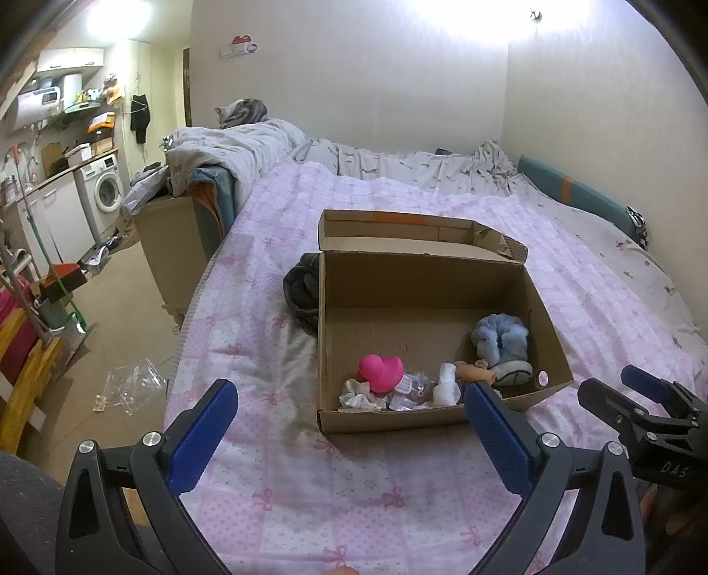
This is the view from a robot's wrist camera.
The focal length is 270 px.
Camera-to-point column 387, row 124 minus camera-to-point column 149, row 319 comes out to 0.372 m.
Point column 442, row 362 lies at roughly 0.341 m from the camera.
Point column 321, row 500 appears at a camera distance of 0.207 m.
